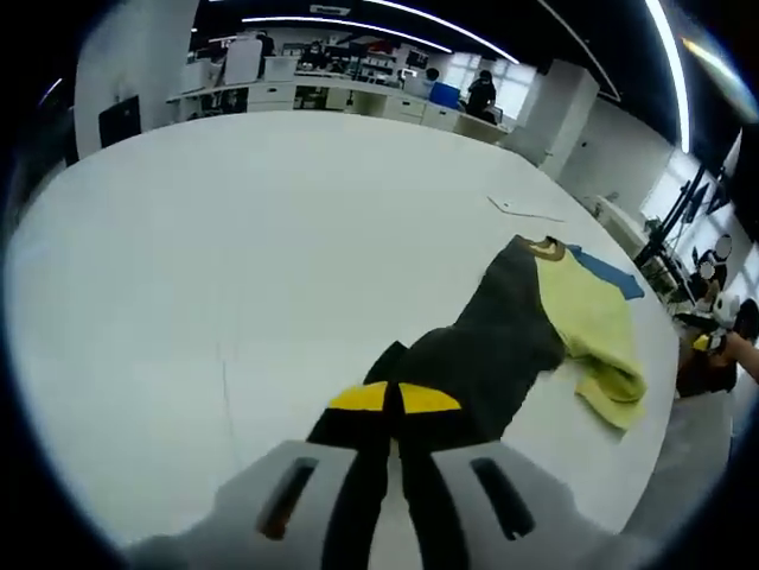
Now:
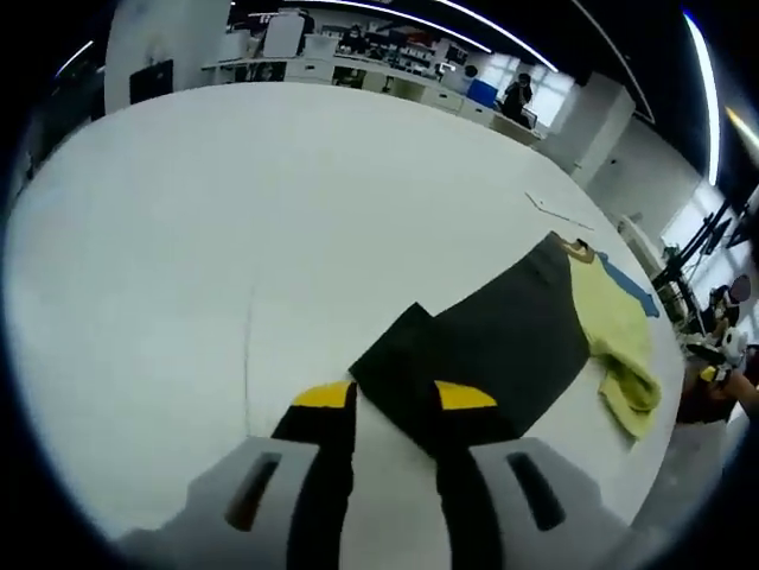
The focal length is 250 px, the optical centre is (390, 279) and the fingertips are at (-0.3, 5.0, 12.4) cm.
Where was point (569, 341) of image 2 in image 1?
[540, 346]
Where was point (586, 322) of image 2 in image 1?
[558, 323]
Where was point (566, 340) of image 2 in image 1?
[536, 346]
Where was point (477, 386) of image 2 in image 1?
[441, 388]
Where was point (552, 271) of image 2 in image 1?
[518, 277]
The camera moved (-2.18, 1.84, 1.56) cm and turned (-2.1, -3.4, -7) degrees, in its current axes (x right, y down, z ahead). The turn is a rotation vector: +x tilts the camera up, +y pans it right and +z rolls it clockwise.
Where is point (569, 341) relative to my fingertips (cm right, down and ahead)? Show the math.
Match in image 1: (540, 346)
Lens distortion: too large to triangulate
Depth by eye ~ 21.0 cm
Right of the camera ~ 19.1 cm
Down from the camera ~ 6.6 cm
Offset = (right, down, depth) - fingertips = (19.1, 6.6, 21.0) - (-0.3, 5.0, 12.4) = (19.4, 1.6, 8.6) cm
Between the fingers? no
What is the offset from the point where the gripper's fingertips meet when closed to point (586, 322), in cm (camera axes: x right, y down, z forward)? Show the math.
Match in image 1: (558, 323)
Lens distortion: too large to triangulate
Depth by eye ~ 23.5 cm
Right of the camera ~ 24.1 cm
Down from the camera ~ 5.3 cm
Offset = (right, down, depth) - fingertips = (24.1, 5.3, 23.5) - (-0.3, 5.0, 12.4) = (24.4, 0.3, 11.1) cm
Between the fingers? no
